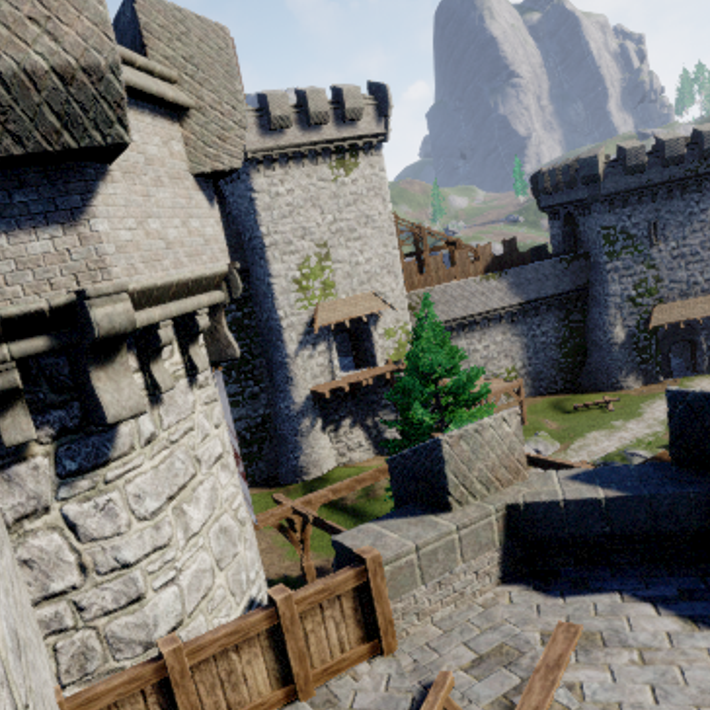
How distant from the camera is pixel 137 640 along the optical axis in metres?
6.80

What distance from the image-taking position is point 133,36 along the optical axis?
816 centimetres

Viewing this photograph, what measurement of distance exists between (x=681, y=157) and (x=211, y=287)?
46.5m

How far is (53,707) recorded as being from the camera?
4197mm

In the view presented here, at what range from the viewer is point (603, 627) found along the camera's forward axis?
6.75m

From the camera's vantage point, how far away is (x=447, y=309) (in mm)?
46872

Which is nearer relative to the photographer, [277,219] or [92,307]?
[92,307]

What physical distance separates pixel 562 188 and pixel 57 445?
51.0 m

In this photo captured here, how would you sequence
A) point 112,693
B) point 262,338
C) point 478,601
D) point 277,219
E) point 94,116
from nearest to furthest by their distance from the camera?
point 112,693 → point 94,116 → point 478,601 → point 277,219 → point 262,338

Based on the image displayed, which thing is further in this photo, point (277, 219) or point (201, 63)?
point (277, 219)

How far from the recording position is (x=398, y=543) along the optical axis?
7.12 metres

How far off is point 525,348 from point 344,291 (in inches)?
666

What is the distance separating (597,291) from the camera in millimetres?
49162

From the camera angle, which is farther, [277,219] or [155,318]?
[277,219]

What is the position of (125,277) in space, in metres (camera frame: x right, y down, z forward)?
(-2.43, -0.80, 6.42)

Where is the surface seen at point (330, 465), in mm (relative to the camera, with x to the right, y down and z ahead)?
(-1743, 7154, 39662)

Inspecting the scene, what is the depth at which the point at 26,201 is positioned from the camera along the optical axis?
5.71 metres

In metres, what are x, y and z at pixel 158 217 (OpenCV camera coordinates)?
(-2.35, -1.61, 7.32)

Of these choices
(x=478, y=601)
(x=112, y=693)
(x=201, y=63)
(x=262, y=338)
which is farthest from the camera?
(x=262, y=338)

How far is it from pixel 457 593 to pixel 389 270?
1414 inches

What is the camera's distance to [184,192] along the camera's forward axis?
26.5 ft

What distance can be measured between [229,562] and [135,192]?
204 inches

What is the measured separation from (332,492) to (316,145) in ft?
87.2
